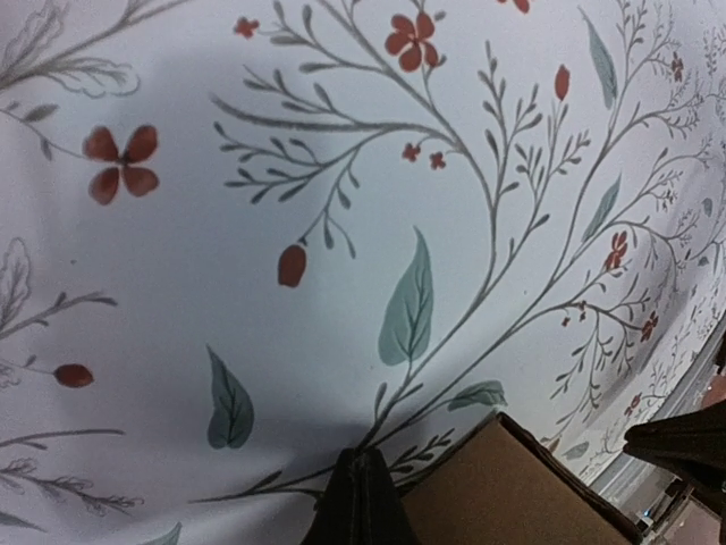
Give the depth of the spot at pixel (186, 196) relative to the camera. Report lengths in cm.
6.0

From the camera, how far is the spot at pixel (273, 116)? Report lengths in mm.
62

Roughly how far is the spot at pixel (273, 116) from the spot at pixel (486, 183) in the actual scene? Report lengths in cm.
4.9

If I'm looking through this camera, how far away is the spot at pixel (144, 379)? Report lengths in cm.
6.6

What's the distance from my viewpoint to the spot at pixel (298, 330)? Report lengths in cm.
7.7

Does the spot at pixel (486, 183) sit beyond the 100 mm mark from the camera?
no

